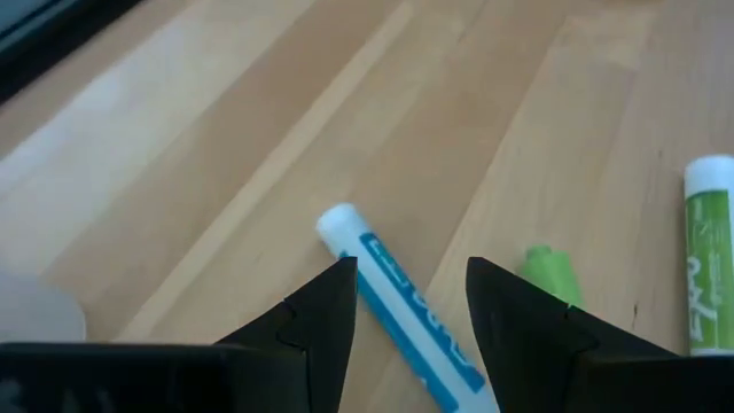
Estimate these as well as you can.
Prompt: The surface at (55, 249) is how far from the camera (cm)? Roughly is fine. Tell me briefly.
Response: The distance between the lens and the surface at (55, 249) is 16 cm.

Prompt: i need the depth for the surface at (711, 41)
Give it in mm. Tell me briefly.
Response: In this image, the depth of the surface at (711, 41) is roughly 213 mm.

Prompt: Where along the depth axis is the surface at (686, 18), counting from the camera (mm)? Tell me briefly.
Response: The distance from the camera to the surface at (686, 18) is 223 mm.

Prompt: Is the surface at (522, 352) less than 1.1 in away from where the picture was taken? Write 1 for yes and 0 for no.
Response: 0

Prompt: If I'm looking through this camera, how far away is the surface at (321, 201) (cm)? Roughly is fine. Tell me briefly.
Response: Looking through the camera, the surface at (321, 201) is about 17 cm away.

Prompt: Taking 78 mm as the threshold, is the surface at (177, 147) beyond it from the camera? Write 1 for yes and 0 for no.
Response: 1

